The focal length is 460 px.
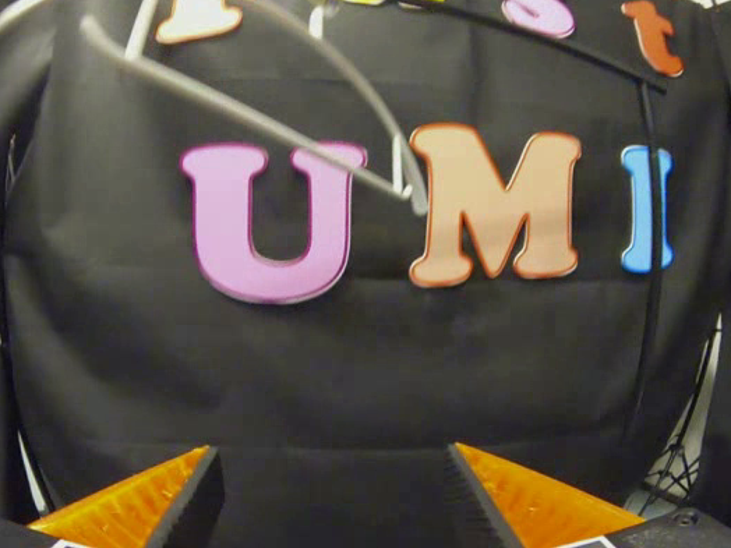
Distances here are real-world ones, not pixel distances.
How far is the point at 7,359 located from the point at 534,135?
1.08 m

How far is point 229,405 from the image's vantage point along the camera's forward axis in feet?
2.27

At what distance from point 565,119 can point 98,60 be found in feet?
2.98

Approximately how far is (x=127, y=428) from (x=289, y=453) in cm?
28.6

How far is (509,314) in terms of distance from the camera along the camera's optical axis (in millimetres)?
758

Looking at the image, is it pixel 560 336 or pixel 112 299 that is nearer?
pixel 112 299

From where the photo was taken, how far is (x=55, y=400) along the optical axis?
0.62 metres

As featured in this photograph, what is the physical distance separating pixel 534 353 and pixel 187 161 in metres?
0.71

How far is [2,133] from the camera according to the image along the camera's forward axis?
52.9cm

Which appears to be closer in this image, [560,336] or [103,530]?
[103,530]

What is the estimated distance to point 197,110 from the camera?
68.2 cm

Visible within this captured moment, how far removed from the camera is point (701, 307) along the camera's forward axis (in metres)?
0.83

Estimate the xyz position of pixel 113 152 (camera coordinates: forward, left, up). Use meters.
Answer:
(0.657, 0.434, 0.236)

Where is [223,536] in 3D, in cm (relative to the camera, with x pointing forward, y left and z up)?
(68.4, 25.5, -57.5)

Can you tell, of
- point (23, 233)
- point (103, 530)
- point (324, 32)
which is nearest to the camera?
point (103, 530)

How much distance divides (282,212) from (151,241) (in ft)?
0.75

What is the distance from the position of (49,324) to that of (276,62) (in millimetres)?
662

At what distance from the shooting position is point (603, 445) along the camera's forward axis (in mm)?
802

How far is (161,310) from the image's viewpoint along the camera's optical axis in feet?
2.21

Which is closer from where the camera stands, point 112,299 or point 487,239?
point 112,299

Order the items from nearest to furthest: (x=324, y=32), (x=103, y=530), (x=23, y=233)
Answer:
1. (x=103, y=530)
2. (x=23, y=233)
3. (x=324, y=32)

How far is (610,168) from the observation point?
2.531ft

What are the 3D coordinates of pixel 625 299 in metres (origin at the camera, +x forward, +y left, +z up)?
(0.788, -0.524, -0.063)
